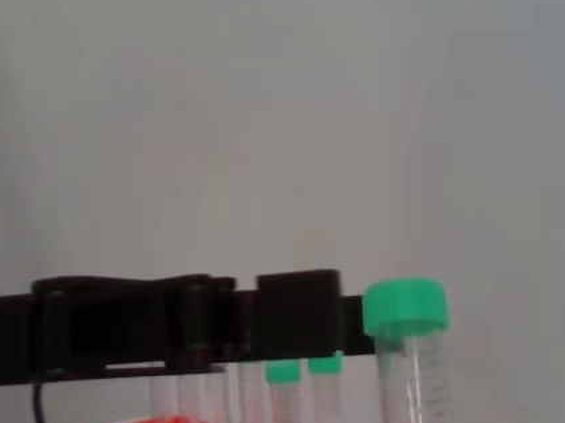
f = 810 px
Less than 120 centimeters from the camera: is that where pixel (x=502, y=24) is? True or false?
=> True.
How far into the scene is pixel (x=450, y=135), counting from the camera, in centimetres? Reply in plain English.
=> The camera sees pixel (x=450, y=135) at a depth of 60.7 centimeters.
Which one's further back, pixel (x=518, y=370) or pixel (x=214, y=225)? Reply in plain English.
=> Between pixel (x=518, y=370) and pixel (x=214, y=225), the greater distance from the camera belongs to pixel (x=214, y=225).
